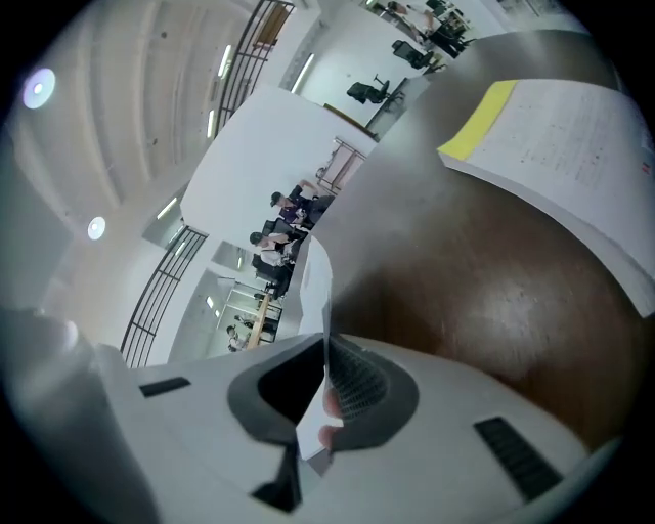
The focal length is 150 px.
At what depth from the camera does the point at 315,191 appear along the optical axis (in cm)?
242.3

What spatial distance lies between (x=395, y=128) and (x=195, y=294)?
4903 millimetres

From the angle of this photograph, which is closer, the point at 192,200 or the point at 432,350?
the point at 432,350

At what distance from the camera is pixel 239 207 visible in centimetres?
306.2

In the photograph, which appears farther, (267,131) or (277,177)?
(277,177)

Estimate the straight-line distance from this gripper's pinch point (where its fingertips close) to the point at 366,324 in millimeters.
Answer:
129

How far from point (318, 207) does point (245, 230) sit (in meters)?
2.399

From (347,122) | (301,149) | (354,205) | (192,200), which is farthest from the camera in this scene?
(192,200)

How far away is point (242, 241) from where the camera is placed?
13.058ft

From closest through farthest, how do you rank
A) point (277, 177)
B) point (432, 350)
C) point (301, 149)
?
point (432, 350), point (301, 149), point (277, 177)

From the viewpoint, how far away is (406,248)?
0.200 metres

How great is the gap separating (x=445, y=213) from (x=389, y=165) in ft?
0.796

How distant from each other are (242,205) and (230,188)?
42.6 centimetres

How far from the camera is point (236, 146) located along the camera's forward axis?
6.705 ft

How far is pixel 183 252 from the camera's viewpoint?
352.1 cm

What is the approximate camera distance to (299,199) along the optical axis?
7.330ft

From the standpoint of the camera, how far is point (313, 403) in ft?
0.697

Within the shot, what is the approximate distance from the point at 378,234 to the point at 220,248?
17.190 feet

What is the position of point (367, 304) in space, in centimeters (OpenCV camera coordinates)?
(6.3, 6.8, 22.7)

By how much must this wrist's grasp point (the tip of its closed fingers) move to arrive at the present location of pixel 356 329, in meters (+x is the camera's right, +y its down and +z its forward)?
(0.054, 0.054, 0.120)

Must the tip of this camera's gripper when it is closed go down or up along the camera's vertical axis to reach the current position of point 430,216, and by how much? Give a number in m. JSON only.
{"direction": "up", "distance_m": 0.111}

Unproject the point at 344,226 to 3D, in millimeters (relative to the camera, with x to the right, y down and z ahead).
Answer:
(51, -95, 434)

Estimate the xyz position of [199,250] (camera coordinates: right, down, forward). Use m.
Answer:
(-3.607, -0.280, 3.670)

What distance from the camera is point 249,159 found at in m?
2.218

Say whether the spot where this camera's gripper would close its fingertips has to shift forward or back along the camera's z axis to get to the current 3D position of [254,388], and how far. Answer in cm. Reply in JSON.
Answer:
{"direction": "back", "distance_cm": 5.6}

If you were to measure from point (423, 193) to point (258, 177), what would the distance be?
9.860 ft
